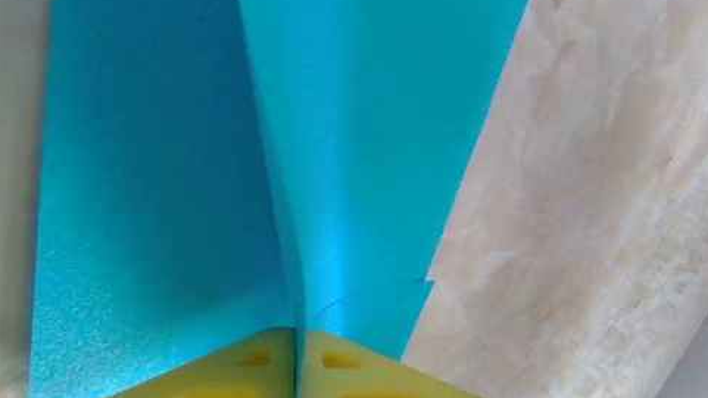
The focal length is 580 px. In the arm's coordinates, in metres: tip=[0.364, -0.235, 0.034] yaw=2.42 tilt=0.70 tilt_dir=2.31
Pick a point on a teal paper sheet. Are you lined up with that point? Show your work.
Teal paper sheet: at (253, 158)
Going straight down, the gripper lands at: (240, 304)
Error right in the image ≈ 0.004 m
Error up in the image ≈ 0.029 m
Image right, in the arm's axes = (cos(yaw), sin(yaw)) = (cos(2.42), sin(2.42)) = (-0.751, 0.661)
Image up, in the arm's axes = (-sin(yaw), cos(yaw)) = (-0.661, -0.751)
Move = error right * image right + error up * image up = 0.004 * (-0.751, 0.661) + 0.029 * (-0.661, -0.751) = (-0.022, -0.019) m
Goal = tip + move = (0.364, -0.235) + (-0.022, -0.019) = (0.342, -0.254) m
Distance to move = sqrt((-0.022)^2 + (-0.019)^2) = 0.029 m
Lined up (within 0.02 m)? 0.029 >= 0.02, so no
